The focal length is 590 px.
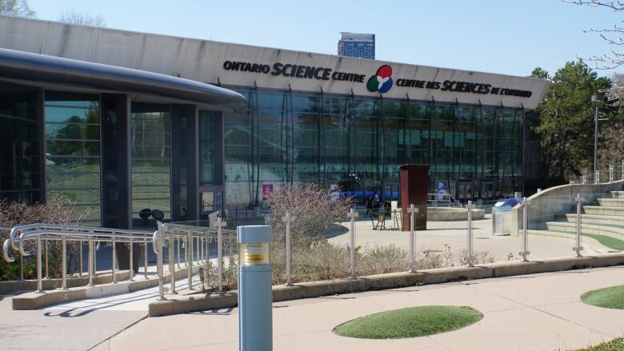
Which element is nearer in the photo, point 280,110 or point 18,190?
point 18,190

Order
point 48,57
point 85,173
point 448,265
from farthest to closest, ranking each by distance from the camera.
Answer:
point 85,173, point 48,57, point 448,265

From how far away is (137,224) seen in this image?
28.6m

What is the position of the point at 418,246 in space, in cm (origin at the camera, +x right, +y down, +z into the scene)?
(224, 150, 1249)

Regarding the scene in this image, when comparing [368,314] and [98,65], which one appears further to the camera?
[98,65]

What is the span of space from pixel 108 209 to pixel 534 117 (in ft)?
165

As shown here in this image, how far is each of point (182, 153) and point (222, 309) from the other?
70.4ft

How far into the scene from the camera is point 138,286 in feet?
38.5

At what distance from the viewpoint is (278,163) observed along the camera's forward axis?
135ft

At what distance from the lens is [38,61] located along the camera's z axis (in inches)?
772

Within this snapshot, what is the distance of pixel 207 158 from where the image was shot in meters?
33.2

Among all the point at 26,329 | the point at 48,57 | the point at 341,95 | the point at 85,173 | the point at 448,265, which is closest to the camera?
the point at 26,329

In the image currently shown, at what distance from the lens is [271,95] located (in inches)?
1580

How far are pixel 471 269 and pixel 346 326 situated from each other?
4445 mm

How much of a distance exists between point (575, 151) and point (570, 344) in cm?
5591

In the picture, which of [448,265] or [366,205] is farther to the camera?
[366,205]

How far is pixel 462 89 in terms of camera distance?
157 ft

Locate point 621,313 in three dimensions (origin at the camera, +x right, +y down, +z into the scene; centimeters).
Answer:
(413, 184, 790)

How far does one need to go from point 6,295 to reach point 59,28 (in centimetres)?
2204

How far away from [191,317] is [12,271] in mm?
4983

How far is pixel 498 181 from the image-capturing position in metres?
52.4

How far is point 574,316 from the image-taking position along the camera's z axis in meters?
7.82

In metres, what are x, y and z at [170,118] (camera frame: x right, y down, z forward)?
(-7.03, -2.81, 29.30)
